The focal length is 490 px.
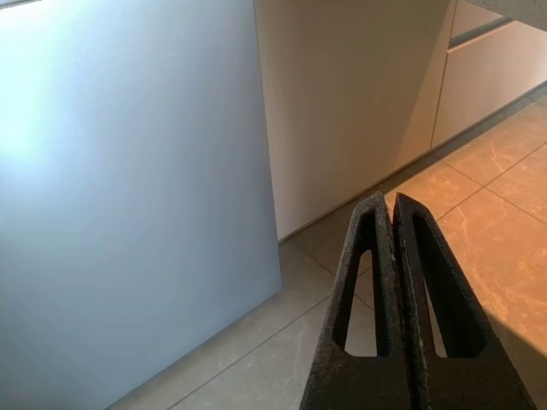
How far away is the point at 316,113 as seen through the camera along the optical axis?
1053mm

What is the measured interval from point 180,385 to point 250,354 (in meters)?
0.158

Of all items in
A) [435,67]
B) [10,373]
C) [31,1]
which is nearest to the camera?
[31,1]

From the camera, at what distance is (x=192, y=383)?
1.064 metres

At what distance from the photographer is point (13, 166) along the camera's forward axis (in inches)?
26.37

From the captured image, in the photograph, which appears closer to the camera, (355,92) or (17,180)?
(17,180)

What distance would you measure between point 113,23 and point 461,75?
999mm

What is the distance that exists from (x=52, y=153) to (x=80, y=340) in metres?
0.362

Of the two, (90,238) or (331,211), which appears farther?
(331,211)

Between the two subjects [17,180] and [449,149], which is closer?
[17,180]

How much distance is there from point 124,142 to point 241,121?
0.198m

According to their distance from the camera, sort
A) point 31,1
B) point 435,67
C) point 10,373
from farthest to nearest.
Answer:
point 435,67
point 10,373
point 31,1

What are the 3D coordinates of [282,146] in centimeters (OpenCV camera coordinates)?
(2.3, -12.3, 103.9)

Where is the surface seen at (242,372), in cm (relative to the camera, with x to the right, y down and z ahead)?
(-6.5, 36.6, 106.7)

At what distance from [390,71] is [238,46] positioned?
0.489m

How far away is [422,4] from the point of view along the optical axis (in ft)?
3.515

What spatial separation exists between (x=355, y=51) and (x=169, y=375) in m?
0.801

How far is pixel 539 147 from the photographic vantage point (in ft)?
4.992

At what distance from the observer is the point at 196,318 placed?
1045 mm

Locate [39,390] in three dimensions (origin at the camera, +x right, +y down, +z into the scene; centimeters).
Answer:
(-40.0, 32.4, 89.5)

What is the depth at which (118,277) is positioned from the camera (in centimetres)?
86.4

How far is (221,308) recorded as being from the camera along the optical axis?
1077 mm

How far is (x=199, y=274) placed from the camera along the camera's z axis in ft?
3.209
